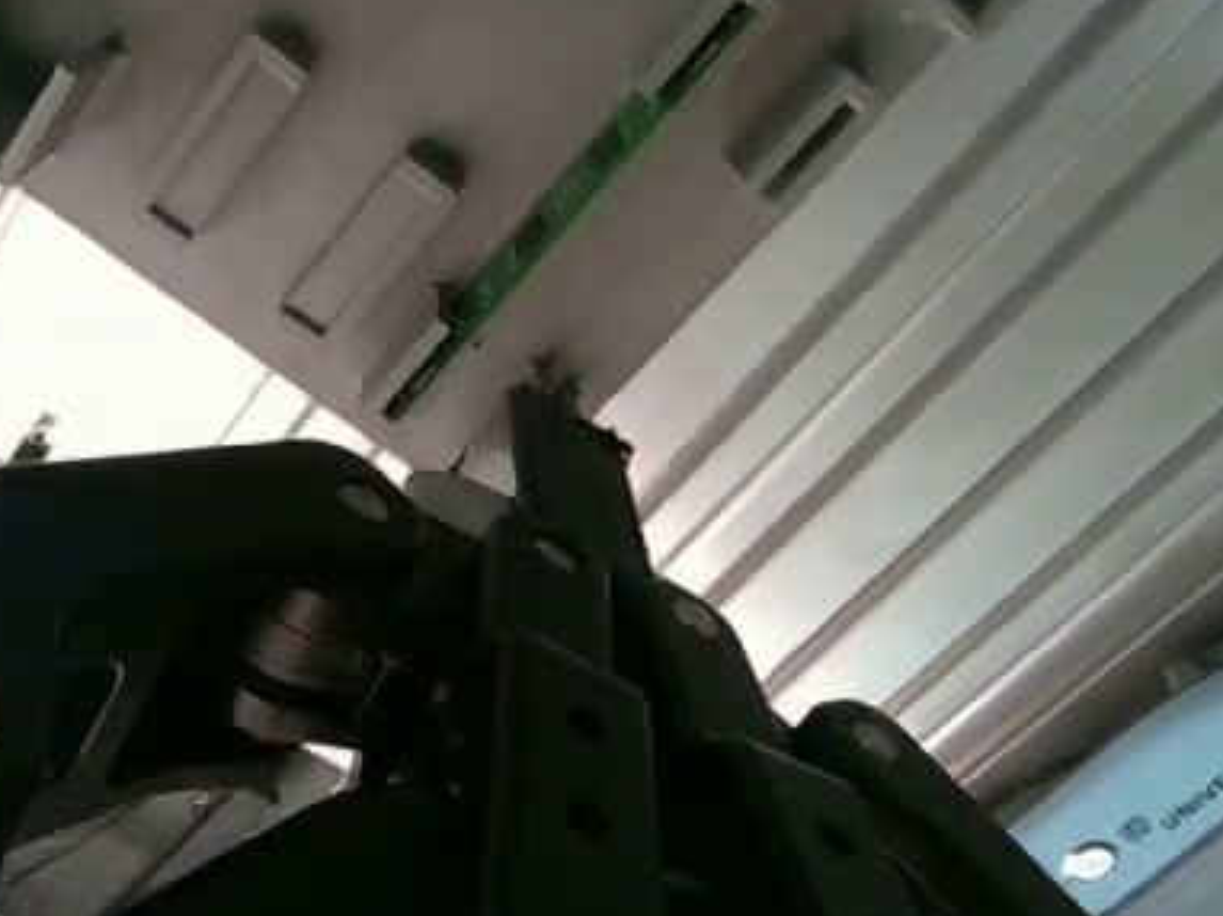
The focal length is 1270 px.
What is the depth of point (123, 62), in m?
0.317
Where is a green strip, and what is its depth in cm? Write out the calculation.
Pixel: (638, 116)
Edge pixels: (385, 406), (742, 3)
Apparent size = sqrt((742 - 385)^2 + (406 - 3)^2) = 538 px
True size ≈ 13.3 cm
Distance from the camera = focal length * true size / apparent size = 1270 * 13.3 / 538 = 31.4 cm
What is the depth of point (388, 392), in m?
0.339
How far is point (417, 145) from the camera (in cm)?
32.7
